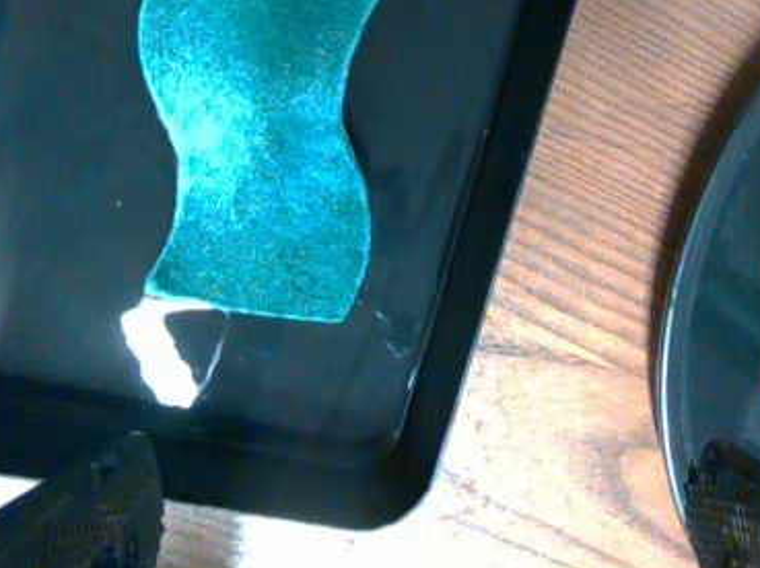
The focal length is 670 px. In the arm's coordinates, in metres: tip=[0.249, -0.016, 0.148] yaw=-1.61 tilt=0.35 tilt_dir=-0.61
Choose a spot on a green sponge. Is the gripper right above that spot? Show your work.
Green sponge: at (258, 11)
Spot straight below the gripper: (346, 274)
Offset right in the image: about -0.026 m
Offset up in the image: about 0.082 m
Image right, in the arm's axes = (cos(yaw), sin(yaw)) = (cos(-1.61), sin(-1.61)) = (-0.039, -0.999)
Image up, in the arm's axes = (-sin(yaw), cos(yaw)) = (0.999, -0.039)
Move = offset right * image right + offset up * image up = -0.026 * (-0.039, -0.999) + 0.082 * (0.999, -0.039) = (0.083, 0.023) m
Target = tip + move = (0.249, -0.016) + (0.083, 0.023) = (0.332, 0.007) m
Length of the move = sqrt(0.083^2 + 0.023^2) = 0.086 m
Lined up (within 0.02 m)? 0.086 >= 0.02, so no
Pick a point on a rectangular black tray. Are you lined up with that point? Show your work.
Rectangular black tray: at (11, 192)
Spot straight below the gripper: (346, 274)
Offset right in the image: about -0.109 m
Offset up in the image: about 0.025 m
Image right, in the arm's axes = (cos(yaw), sin(yaw)) = (cos(-1.61), sin(-1.61)) = (-0.039, -0.999)
Image up, in the arm's axes = (-sin(yaw), cos(yaw)) = (0.999, -0.039)
Move = offset right * image right + offset up * image up = -0.109 * (-0.039, -0.999) + 0.025 * (0.999, -0.039) = (0.029, 0.108) m
Target = tip + move = (0.249, -0.016) + (0.029, 0.108) = (0.278, 0.092) m
Length of the move = sqrt(0.029^2 + 0.108^2) = 0.112 m
Lined up (within 0.02 m)? 0.112 >= 0.02, so no
